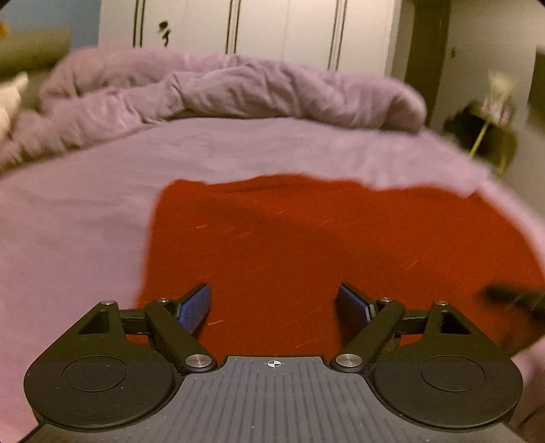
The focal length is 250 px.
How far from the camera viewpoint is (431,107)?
2402 mm

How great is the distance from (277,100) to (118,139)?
1.507 ft

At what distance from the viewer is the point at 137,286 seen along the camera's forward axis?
0.197m

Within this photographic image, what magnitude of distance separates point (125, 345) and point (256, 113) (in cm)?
74.3

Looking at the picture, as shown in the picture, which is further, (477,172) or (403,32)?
(403,32)

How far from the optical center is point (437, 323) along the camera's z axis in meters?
0.074

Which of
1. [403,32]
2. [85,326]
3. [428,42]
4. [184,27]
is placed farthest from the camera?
[403,32]

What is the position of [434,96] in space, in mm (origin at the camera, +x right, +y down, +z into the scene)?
(1908, -1534, 2310)

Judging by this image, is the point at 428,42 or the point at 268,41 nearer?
the point at 268,41

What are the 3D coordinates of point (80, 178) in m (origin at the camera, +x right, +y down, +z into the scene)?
(-0.335, -0.082, 0.343)

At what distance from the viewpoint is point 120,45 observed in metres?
1.379

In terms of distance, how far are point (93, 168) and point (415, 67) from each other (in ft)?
12.283

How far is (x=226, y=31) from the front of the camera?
145.8 cm

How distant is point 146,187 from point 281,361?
1.111 ft

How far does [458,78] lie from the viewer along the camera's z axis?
5.983ft

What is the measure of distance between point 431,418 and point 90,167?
0.534 meters

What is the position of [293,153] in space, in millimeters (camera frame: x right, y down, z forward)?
(38, -139, 478)

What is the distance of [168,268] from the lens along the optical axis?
169 millimetres

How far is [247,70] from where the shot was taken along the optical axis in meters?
0.662

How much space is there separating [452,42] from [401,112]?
99.31 inches

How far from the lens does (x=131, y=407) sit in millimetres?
39

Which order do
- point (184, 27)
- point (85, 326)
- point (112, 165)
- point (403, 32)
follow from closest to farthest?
point (85, 326)
point (112, 165)
point (184, 27)
point (403, 32)

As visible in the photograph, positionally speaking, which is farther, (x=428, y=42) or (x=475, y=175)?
(x=428, y=42)
